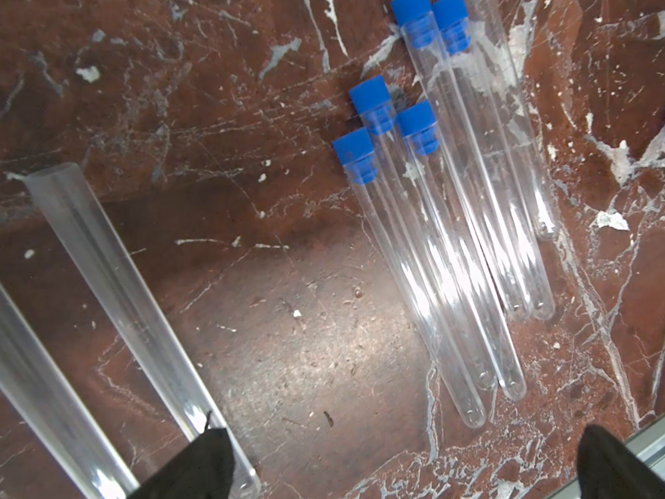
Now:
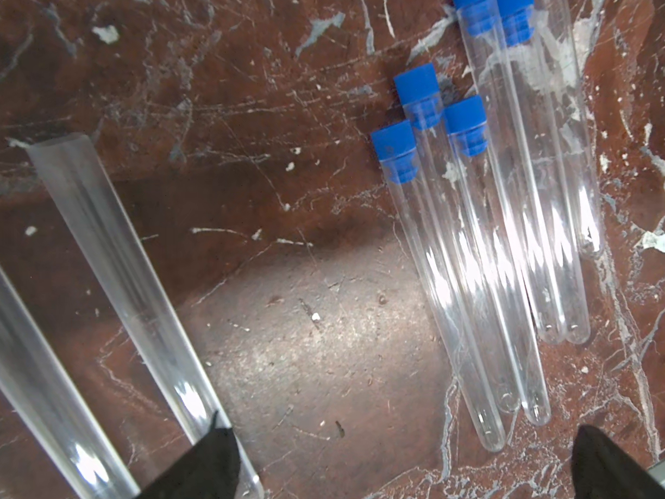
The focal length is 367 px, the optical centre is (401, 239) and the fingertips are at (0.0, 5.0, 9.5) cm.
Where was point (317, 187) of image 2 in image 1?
[288, 194]
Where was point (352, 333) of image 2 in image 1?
[332, 326]
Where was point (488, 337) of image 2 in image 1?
[460, 321]
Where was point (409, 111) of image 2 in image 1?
[366, 119]
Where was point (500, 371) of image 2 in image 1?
[475, 352]
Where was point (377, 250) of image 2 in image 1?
[348, 247]
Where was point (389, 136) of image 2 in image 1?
[349, 142]
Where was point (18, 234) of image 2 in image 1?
[18, 258]
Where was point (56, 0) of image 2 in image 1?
[42, 48]
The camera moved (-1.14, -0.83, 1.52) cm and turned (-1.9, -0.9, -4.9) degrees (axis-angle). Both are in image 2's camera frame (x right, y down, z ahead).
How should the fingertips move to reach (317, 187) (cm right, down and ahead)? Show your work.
Match in image 1: (288, 194)
Lens distortion: small
With the camera's turn undone = (288, 194) rotated by (1.9, 0.9, 4.9) degrees = (298, 173)
Shift in x = 298 − 317 = -19 px
Pixels from centre = 298 − 401 = -103 px
Depth = (focal length × move right − pixels from centre × move ahead) ÷ shift = (367 × (-1.14) − (-103) × 1.52) ÷ (-19) = (-418.38 − (-156.56)) ÷ (-19) = -261.82 ÷ (-19) = 13.8 cm
Right of the camera = (x − centre x) × depth ÷ focal length = (317 − 401) × 13.8 ÷ 367 = -3.2 cm
Down from the camera = (y − centre y) × depth ÷ focal length = (187 − 239) × 13.8 ÷ 367 = -2.0 cm
From the fingertips = (right, down, depth) − fingertips = (-3.2, -2.0, 13.8) − (0.0, 5.0, 9.5) = (-3.2, -7.0, 4.3) cm
Between the fingers? no
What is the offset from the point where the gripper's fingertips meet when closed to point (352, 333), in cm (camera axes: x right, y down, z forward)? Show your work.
Match in image 1: (332, 326)
Lens distortion: small
With the camera's turn undone = (332, 326) rotated by (1.9, 0.9, 4.9) degrees = (332, 307)
Shift in y = 307 − 333 = -26 px
Pixels from centre = 307 − 239 = 68 px
Depth = (focal length × move down − pixels from centre × move ahead) ÷ shift = (367 × (-0.83) − 68 × 1.52) ÷ (-26) = (-304.61 − 103.36) ÷ (-26) = -407.97 ÷ (-26) = 15.7 cm
Right of the camera ≈ -2.1 cm
Down from the camera ≈ 3.8 cm
From the fingertips = (right, down, depth) − fingertips = (-2.1, 3.8, 15.7) − (0.0, 5.0, 9.5) = (-2.1, -1.2, 6.2) cm
Between the fingers? no
